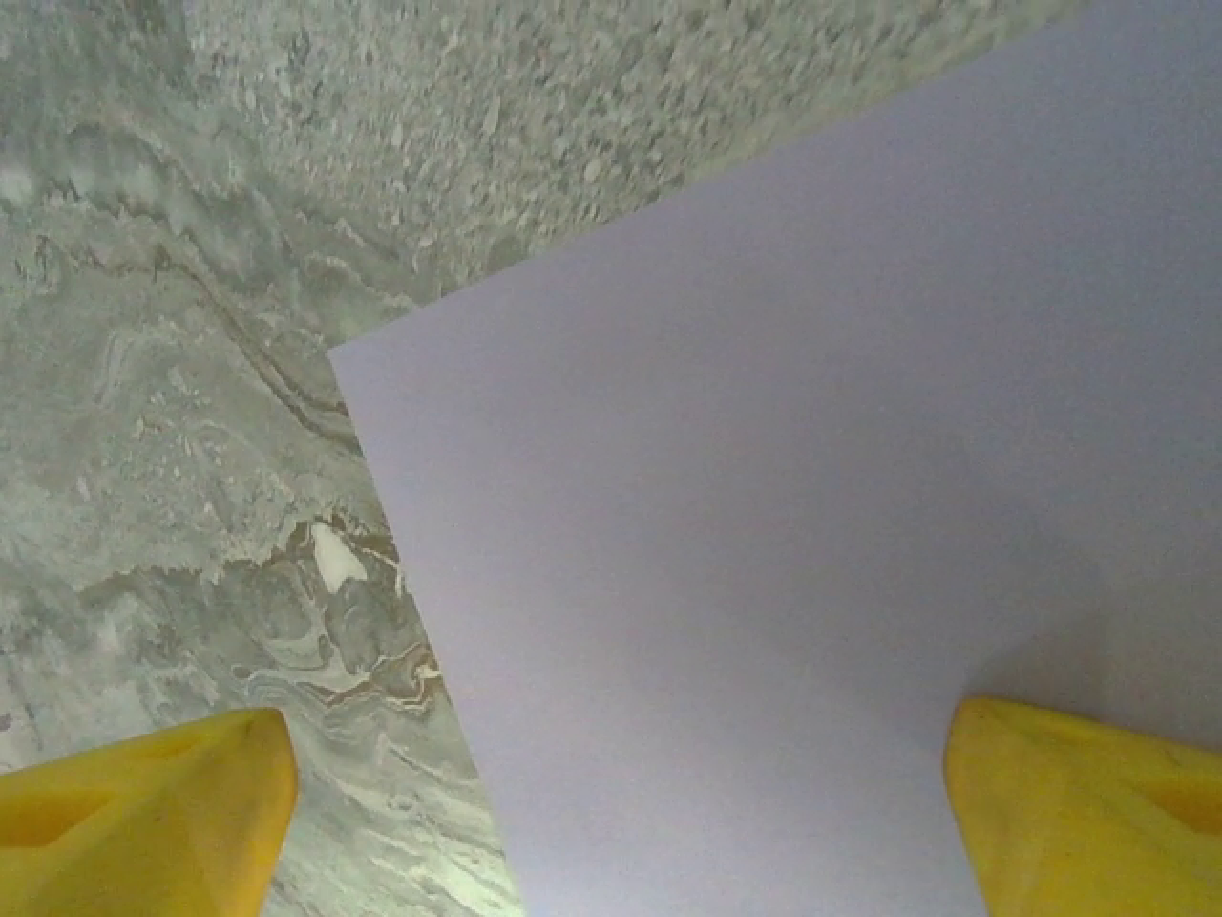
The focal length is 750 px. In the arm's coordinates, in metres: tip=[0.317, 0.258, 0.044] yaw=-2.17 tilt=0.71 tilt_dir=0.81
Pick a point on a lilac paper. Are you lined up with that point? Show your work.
Lilac paper: at (762, 516)
Going straight down, the gripper lands at: (736, 645)
Gap right in the image ≈ 0.003 m
Gap up in the image ≈ 0.022 m
Image right, in the arm's axes = (cos(yaw), sin(yaw)) = (cos(-2.17), sin(-2.17)) = (-0.564, -0.826)
Image up, in the arm's axes = (-sin(yaw), cos(yaw)) = (0.826, -0.564)
Move = gap right · image right + gap up · image up = 0.003 · (-0.564, -0.826) + 0.022 · (0.826, -0.564) = (0.016, -0.015) m
Goal = tip + move = (0.317, 0.258) + (0.016, -0.015) = (0.333, 0.243) m
Length of the move = √(0.016² + (-0.015)²) = 0.022 m
Lined up (within 0.02 m)? 0.022 ≥ 0.02, so no
